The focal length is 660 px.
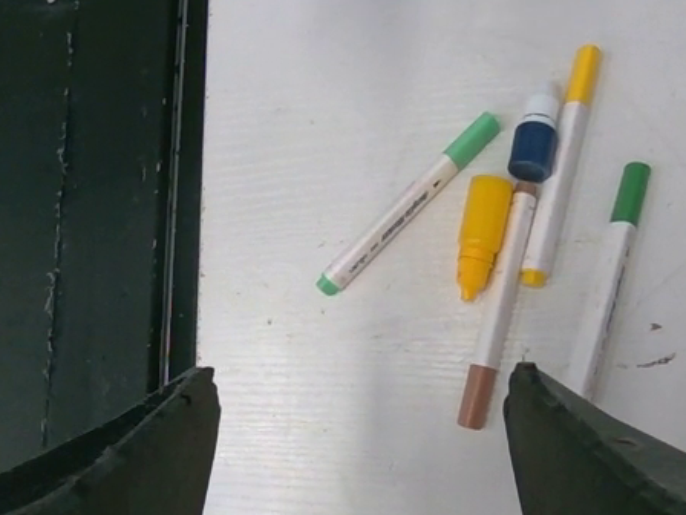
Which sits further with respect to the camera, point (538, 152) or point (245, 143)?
point (245, 143)

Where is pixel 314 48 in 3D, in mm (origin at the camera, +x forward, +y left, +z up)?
(373, 15, 114)

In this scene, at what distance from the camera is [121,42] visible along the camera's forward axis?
0.404 meters

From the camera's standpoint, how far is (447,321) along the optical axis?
327 millimetres

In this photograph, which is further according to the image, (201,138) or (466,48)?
(201,138)

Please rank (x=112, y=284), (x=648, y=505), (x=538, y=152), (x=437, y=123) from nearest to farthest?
1. (x=648, y=505)
2. (x=538, y=152)
3. (x=437, y=123)
4. (x=112, y=284)

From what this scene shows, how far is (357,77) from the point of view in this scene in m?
0.364

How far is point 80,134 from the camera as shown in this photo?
0.399 m

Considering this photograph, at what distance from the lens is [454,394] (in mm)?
319

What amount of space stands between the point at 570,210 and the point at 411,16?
13.6cm

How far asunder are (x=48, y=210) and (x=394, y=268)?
0.683ft

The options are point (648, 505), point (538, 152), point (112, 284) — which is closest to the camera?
point (648, 505)

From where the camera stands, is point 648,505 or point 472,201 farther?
point 472,201

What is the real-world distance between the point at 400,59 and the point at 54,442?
11.11 inches

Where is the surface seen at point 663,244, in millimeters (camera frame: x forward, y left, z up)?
(311, -153, 6)

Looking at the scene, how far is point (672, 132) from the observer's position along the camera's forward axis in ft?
1.049

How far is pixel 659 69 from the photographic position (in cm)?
32.7

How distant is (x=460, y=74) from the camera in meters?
0.350

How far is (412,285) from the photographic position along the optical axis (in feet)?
1.098

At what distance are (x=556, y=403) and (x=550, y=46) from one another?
0.901 ft

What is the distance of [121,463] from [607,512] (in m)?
0.066

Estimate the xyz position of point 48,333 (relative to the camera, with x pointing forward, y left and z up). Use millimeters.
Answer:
(378, 167, -44)

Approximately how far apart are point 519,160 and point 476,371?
0.102 meters
